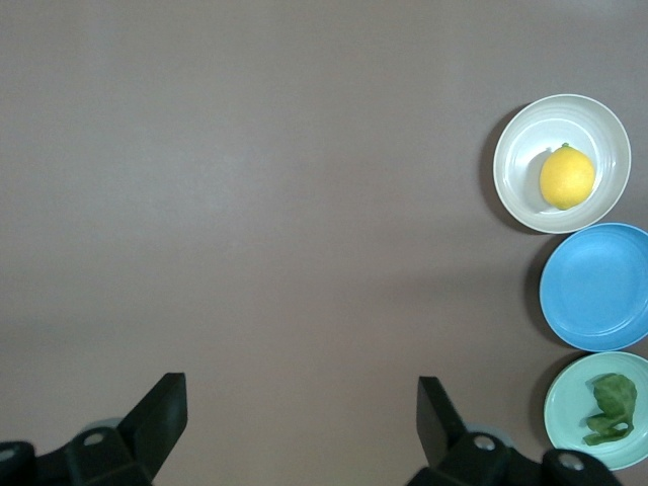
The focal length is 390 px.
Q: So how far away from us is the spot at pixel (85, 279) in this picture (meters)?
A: 0.610 m
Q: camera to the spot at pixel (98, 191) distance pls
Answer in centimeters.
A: 59.3 cm
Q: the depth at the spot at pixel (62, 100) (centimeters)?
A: 57.7 cm
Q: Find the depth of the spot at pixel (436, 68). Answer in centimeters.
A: 56.9 cm
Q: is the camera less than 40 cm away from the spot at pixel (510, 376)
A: nope
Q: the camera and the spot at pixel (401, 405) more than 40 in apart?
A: nope
